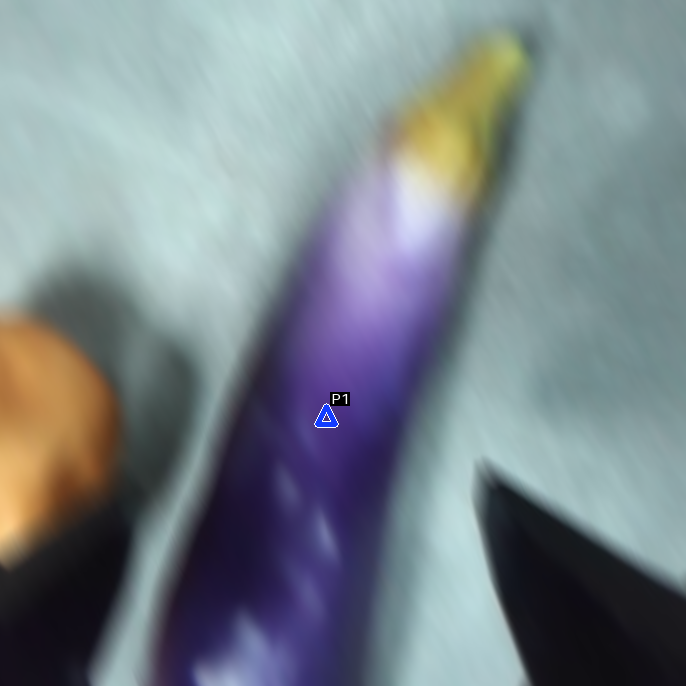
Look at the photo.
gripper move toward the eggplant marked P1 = 0.2 centimeters to the right / 2.2 centimeters up / 0.9 centimeters back
